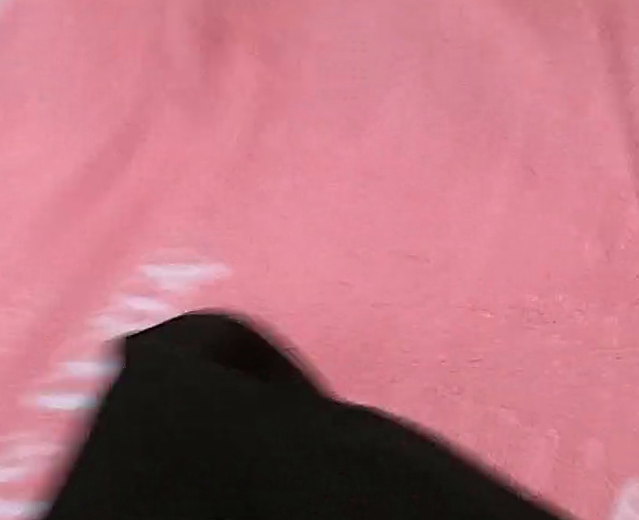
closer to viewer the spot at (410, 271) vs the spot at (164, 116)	the spot at (410, 271)
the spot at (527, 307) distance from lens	225 millimeters
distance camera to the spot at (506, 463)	166 millimeters
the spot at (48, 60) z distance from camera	390 millimeters
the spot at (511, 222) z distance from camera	264 millimeters
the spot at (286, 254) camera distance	243 millimeters
